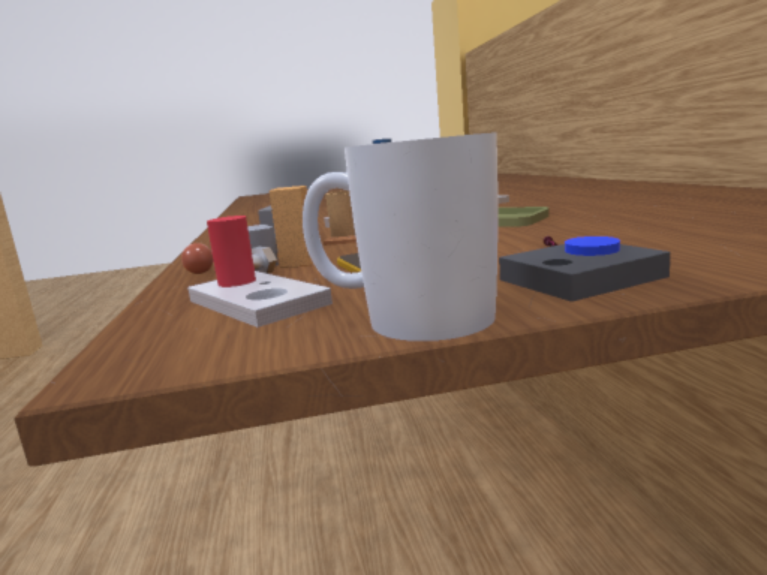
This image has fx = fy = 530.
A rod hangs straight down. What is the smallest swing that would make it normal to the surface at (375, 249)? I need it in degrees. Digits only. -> 87
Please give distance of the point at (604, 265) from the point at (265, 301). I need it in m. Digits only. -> 0.227
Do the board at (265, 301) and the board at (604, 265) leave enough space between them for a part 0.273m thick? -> No.
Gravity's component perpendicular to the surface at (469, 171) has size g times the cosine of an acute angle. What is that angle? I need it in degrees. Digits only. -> 89
